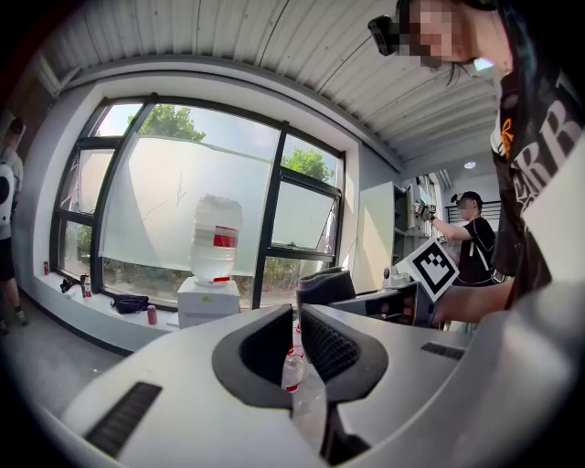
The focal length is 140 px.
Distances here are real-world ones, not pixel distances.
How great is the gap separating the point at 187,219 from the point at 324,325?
142.2cm

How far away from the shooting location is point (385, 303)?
147mm

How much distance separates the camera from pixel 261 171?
4.518 ft

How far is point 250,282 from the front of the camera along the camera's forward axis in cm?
130.8

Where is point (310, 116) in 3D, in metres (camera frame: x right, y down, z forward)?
(0.177, -1.391, 1.309)

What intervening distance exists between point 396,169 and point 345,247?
1.853m

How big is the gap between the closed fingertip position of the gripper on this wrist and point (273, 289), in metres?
1.482

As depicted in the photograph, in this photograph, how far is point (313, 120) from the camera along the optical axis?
1.353 metres

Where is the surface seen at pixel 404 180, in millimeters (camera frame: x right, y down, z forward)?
(1987, -1009, 2031)

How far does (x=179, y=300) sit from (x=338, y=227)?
1673mm

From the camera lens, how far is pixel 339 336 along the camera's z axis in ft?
0.207

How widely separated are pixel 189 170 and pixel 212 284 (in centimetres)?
114.8

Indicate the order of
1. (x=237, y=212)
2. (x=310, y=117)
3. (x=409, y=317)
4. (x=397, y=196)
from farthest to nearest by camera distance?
(x=310, y=117)
(x=397, y=196)
(x=237, y=212)
(x=409, y=317)

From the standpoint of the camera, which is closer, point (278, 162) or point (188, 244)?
point (188, 244)

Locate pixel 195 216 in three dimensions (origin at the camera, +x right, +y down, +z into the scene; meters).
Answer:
(-0.524, -0.104, 0.631)

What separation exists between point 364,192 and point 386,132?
1.194 meters

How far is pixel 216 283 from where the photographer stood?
662 millimetres

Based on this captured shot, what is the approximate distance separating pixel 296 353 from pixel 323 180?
6.054 feet

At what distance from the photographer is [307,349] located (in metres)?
0.091

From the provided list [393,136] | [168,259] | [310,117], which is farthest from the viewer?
[393,136]

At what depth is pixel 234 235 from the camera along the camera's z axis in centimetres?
70.7

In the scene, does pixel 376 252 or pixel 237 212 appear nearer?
pixel 237 212

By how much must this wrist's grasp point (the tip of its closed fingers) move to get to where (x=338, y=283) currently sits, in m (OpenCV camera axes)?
(0.053, 0.014, 0.074)

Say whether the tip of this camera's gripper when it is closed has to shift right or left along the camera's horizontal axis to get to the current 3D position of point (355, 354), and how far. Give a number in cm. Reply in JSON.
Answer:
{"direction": "right", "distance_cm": 2.0}

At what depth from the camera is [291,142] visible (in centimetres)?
154.7

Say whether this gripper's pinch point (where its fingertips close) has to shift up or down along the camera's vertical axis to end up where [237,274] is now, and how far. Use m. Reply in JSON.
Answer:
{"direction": "down", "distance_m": 0.325}
